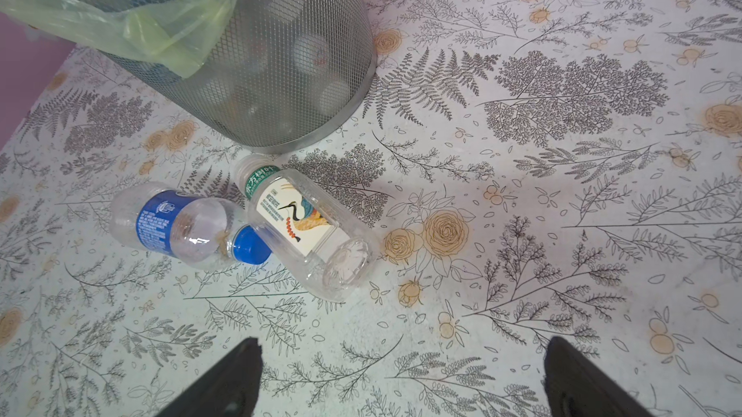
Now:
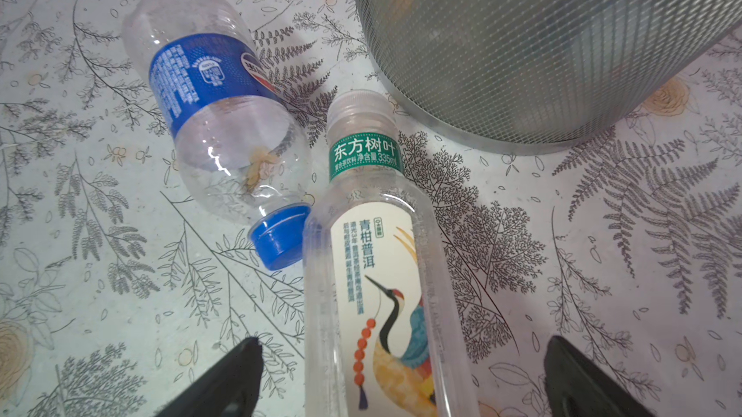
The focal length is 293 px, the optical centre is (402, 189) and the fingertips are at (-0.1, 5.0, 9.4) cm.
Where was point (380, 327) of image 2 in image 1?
[292, 217]
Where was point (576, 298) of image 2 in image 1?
[404, 155]
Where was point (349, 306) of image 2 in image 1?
[277, 221]
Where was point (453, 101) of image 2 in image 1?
[287, 127]
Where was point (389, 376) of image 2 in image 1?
[302, 225]
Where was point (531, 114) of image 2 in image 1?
[323, 102]
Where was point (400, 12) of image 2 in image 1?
[230, 114]
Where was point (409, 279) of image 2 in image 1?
[295, 195]
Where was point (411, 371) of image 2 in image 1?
[309, 217]
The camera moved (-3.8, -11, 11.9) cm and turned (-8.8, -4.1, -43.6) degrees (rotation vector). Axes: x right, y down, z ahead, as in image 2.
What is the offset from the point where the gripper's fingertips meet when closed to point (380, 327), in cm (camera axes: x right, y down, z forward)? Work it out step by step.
Match in image 1: (292, 217)
Lens distortion: small
Without the rotation = (292, 217) rotated by (8.8, 4.1, 43.6) degrees = (339, 100)
Disparity in y = 100 - 327 = -227 px
Pixels from centre = 100 - 189 = -89 px
Depth = (focal length × move down - pixels from centre × move ahead) / disparity = (293 × (-11) - (-89) × 11.9) / (-227) = (-3223 - (-1059.1)) / (-227) = -2163.9 / (-227) = 9.5 cm
Right of the camera ≈ -0.7 cm
Down from the camera ≈ 4.2 cm
From the fingertips = (right, down, depth) - fingertips = (-0.7, 4.2, 9.5) - (-0.1, 5.0, 9.4) = (-0.6, -0.8, 0.1) cm
Between the fingers? yes
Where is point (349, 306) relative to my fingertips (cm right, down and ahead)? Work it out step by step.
Match in image 1: (277, 221)
Lens distortion: small
Without the rotation = (277, 221) rotated by (8.8, 4.1, 43.6) degrees = (326, 93)
Disparity in y = 93 - 306 = -213 px
Pixels from centre = 93 - 189 = -96 px
Depth = (focal length × move down - pixels from centre × move ahead) / disparity = (293 × (-11) - (-96) × 11.9) / (-213) = (-3223 - (-1142.4)) / (-213) = -2080.6 / (-213) = 9.8 cm
Right of the camera ≈ -1.8 cm
Down from the camera ≈ 3.7 cm
From the fingertips = (right, down, depth) - fingertips = (-1.8, 3.7, 9.8) - (-0.1, 5.0, 9.4) = (-1.7, -1.3, 0.4) cm
Between the fingers? maybe
